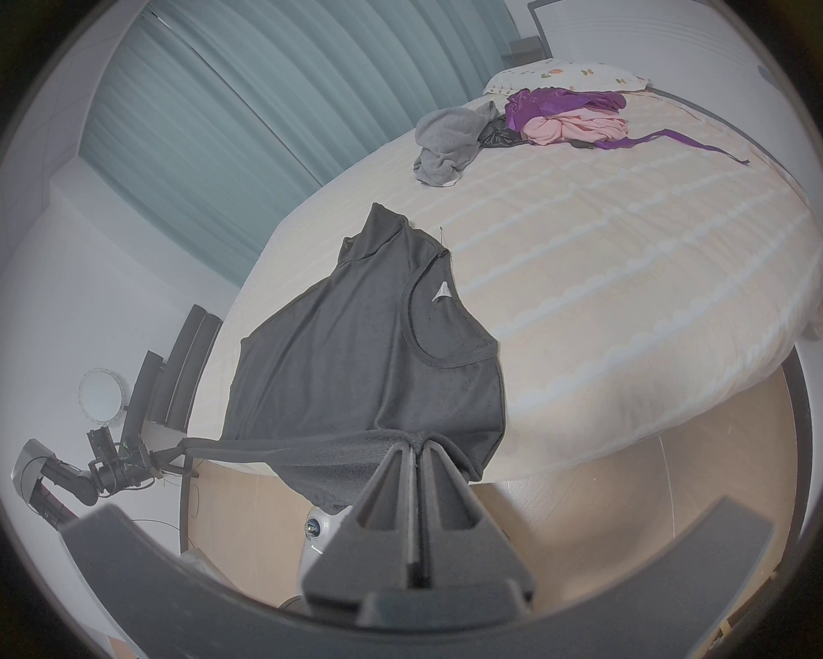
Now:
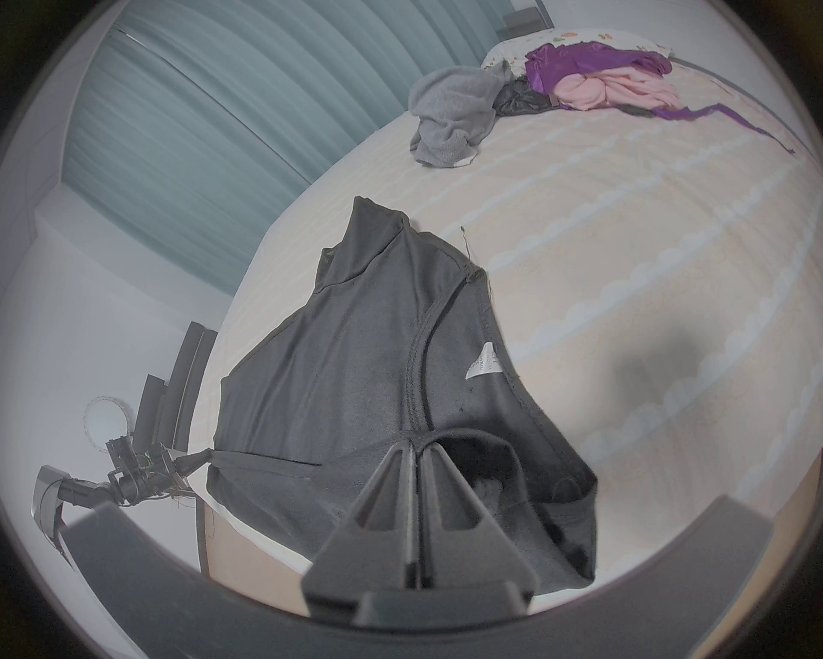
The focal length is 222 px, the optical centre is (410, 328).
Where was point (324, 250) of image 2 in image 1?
[345, 238]
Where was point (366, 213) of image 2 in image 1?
[380, 215]
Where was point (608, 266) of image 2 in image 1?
[518, 247]
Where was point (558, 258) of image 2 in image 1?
[491, 244]
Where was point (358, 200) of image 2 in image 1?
[375, 205]
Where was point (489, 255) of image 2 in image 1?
[453, 243]
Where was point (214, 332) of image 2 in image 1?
[215, 316]
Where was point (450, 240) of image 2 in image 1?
[433, 234]
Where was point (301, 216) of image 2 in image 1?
[317, 212]
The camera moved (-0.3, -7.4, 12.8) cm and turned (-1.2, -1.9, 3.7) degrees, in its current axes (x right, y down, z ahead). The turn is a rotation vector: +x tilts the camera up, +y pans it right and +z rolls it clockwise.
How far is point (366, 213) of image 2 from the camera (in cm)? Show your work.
Same point in image 1: (380, 215)
Lens distortion: too large to triangulate
Depth by eye ≈ 25.5 cm
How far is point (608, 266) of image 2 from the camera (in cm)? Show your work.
Same point in image 1: (518, 247)
Lens distortion: too large to triangulate
Depth by eye ≈ 12.3 cm
